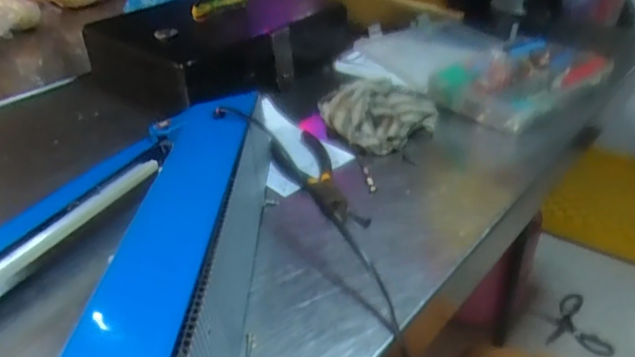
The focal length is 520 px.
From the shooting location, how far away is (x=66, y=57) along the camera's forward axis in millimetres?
1104

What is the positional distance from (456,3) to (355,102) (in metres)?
0.743

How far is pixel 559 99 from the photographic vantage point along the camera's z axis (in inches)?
23.16

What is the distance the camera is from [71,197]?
43.2 centimetres

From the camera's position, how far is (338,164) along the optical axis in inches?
20.40

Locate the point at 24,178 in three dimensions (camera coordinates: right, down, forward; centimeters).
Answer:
(-29.8, 0.0, 52.4)

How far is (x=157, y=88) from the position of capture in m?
0.595

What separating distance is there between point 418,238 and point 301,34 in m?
0.403

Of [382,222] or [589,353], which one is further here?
[589,353]

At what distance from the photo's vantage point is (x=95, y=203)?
1.423 feet

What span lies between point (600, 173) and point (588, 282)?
0.461 metres

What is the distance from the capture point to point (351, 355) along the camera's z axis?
12.84 inches

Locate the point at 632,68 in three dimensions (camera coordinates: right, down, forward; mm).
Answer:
(419, -147, 685)

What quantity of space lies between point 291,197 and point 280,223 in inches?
1.19

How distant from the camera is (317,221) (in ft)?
1.431

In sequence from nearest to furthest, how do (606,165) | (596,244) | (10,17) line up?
(10,17), (596,244), (606,165)

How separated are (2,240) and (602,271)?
142.1 cm

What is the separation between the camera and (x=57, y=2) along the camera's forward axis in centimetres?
100.9

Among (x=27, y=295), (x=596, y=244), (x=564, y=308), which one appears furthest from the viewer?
(x=596, y=244)

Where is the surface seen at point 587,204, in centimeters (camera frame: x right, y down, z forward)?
(81.2, 7.7, 154.8)

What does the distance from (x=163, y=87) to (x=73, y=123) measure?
120 mm

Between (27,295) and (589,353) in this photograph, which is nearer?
(27,295)

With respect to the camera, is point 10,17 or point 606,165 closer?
point 10,17
